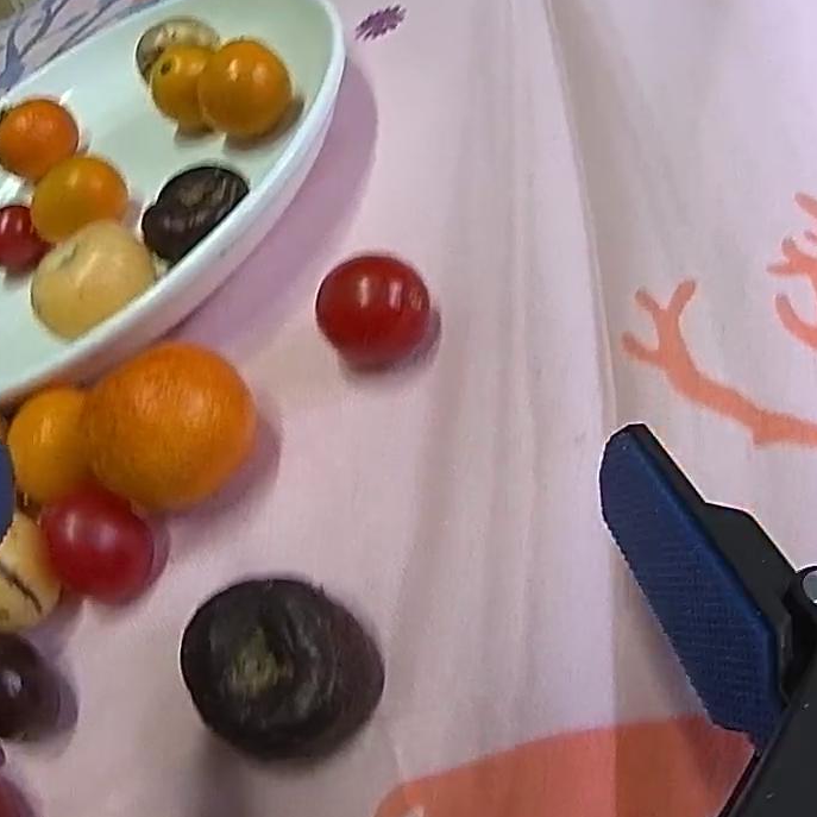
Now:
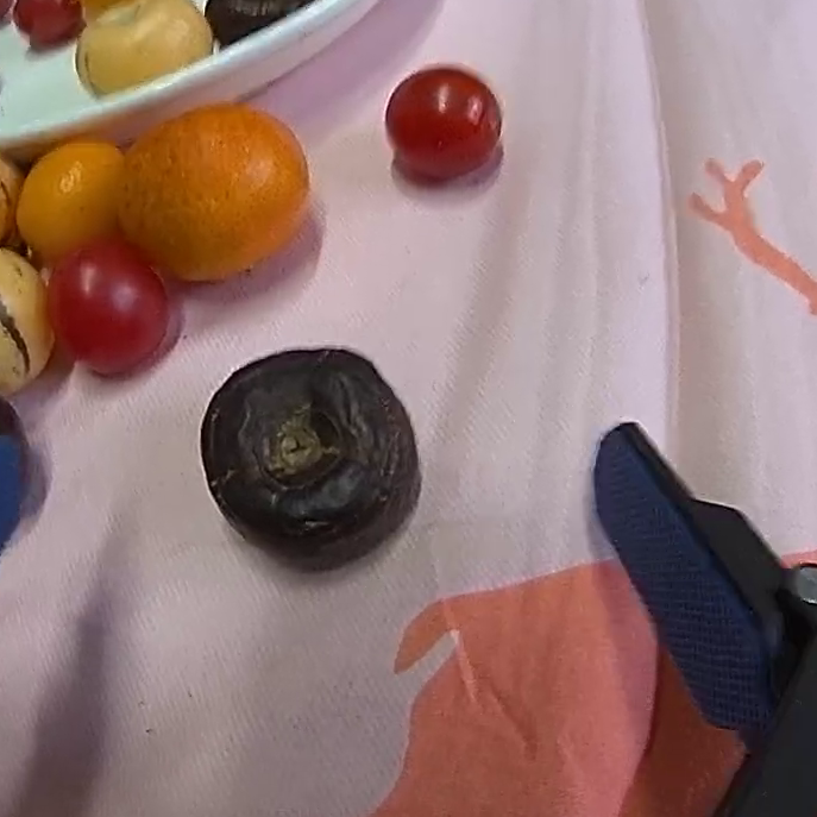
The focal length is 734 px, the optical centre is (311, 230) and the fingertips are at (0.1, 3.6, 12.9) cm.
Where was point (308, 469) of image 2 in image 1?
[267, 690]
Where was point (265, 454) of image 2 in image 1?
[232, 678]
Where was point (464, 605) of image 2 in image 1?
[425, 785]
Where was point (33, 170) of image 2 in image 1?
[15, 420]
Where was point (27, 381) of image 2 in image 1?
[43, 618]
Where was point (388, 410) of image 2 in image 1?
[331, 628]
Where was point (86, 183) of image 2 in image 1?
[56, 435]
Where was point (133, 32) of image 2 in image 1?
[75, 276]
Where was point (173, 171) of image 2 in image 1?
[116, 432]
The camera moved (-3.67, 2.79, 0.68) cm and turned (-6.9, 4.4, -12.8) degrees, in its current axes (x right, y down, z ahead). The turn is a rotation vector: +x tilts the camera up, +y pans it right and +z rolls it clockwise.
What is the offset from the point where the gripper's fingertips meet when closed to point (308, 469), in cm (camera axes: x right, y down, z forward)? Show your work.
In image 1: (267, 690)
Lens distortion: too large to triangulate
Depth ≈ 12.7 cm
Right of the camera ≈ -0.1 cm
Down from the camera ≈ 4.3 cm
From the fingertips = (right, down, depth) − fingertips = (-0.1, 4.3, 12.7) − (0.1, 3.6, 12.9) = (-0.2, 0.7, -0.2) cm
Between the fingers? yes
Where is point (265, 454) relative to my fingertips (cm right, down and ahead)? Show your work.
In image 1: (232, 678)
Lens distortion: too large to triangulate
Depth ≈ 13.0 cm
Right of the camera = (x − centre x) × depth / focal length = (265 − 311) × 13.0 / 734 = -0.8 cm
Down from the camera = (y − centre y) × depth / focal length = (454 − 230) × 13.0 / 734 = 4.0 cm
From the fingertips = (right, down, depth) − fingertips = (-0.8, 4.0, 13.0) − (0.1, 3.6, 12.9) = (-0.9, 0.4, 0.1) cm
Between the fingers? yes
